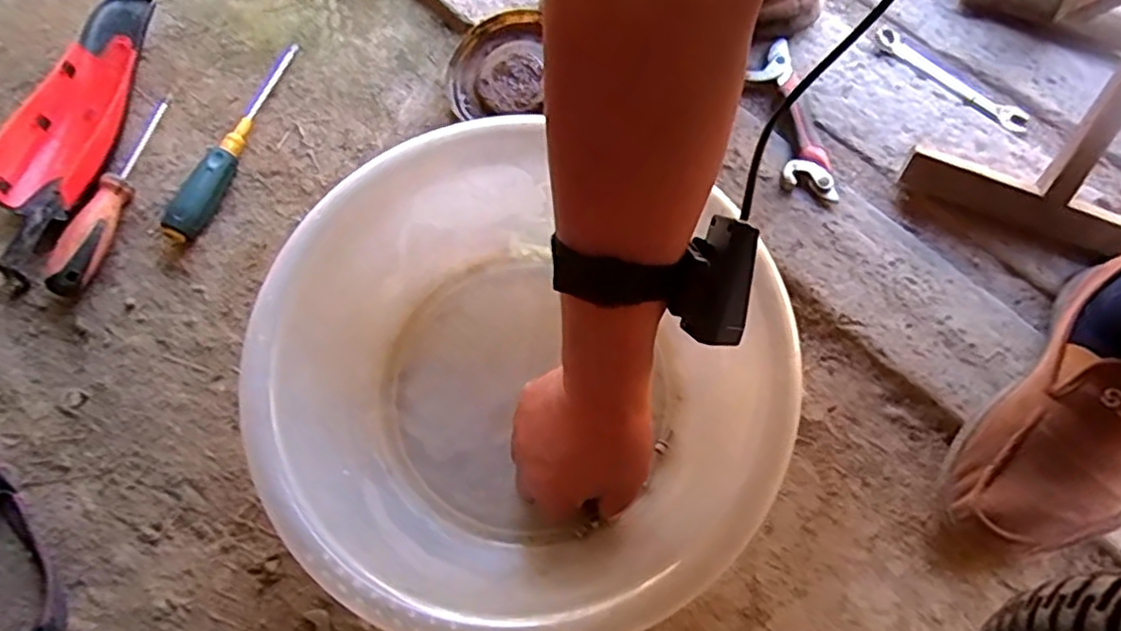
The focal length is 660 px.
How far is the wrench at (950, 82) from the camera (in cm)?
60.5
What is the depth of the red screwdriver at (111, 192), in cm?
57.2
